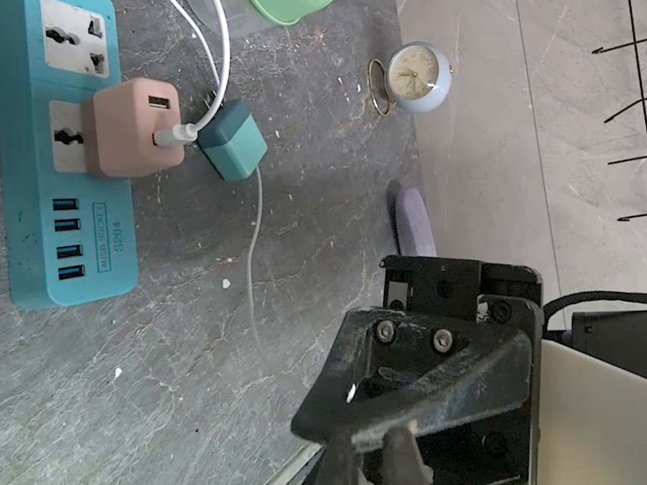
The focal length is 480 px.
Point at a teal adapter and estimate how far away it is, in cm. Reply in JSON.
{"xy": [231, 141], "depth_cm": 34.9}
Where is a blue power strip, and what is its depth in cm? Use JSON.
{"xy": [55, 51], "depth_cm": 24.0}
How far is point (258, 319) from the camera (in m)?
0.387
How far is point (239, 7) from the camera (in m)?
0.352
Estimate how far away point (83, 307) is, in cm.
26.5
